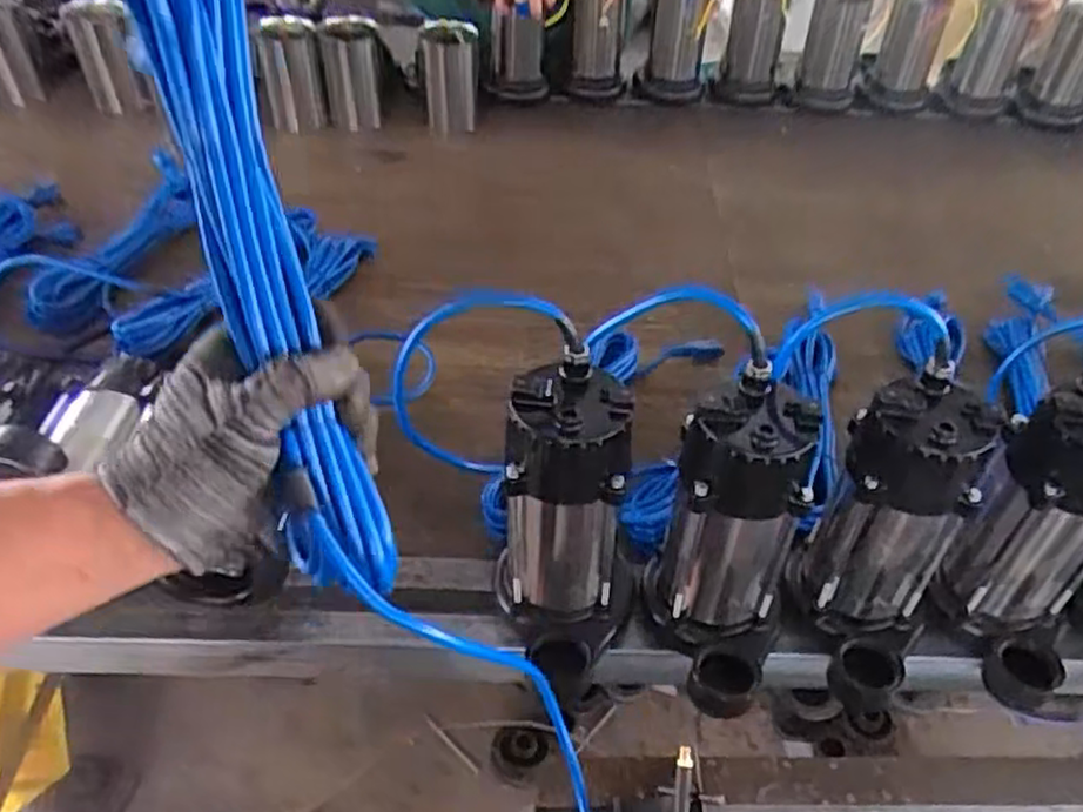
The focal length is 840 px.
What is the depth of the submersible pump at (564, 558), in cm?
65.2
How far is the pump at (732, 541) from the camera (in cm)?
65.1
